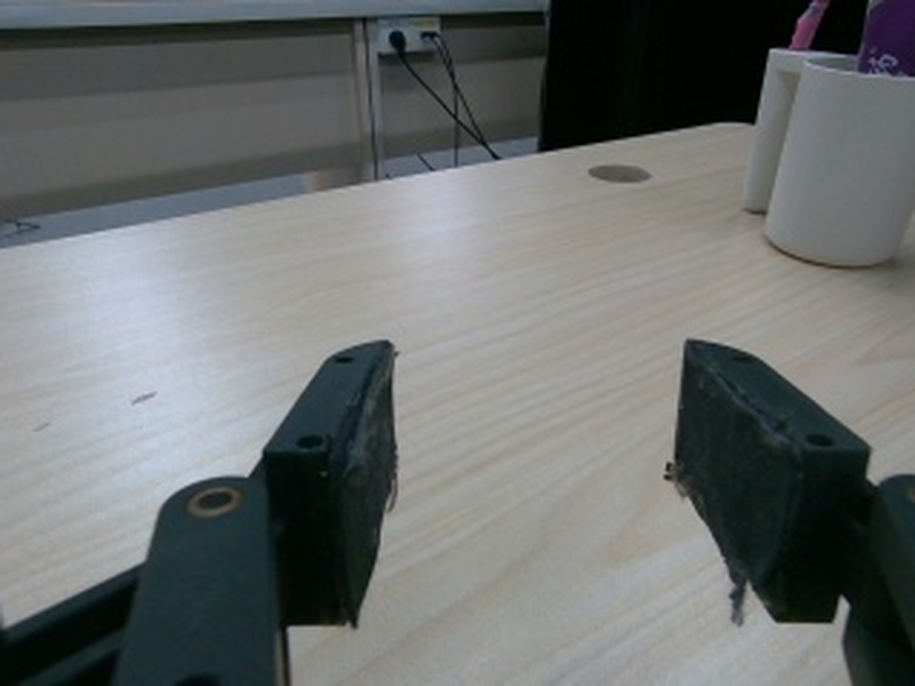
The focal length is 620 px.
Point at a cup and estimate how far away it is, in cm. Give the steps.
Pixel: (853, 127)
Opposite edges: (834, 263), (868, 74)
Size in pixels = sqrt((868 - 834)^2 + (263 - 74)^2) = 192 px
Physical size: about 9.4 cm
Depth = focal length * physical size / size in pixels = 620 * 9.4 / 192 = 30.4 cm
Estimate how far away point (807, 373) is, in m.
0.250
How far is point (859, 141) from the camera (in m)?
0.299
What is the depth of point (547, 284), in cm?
31.8
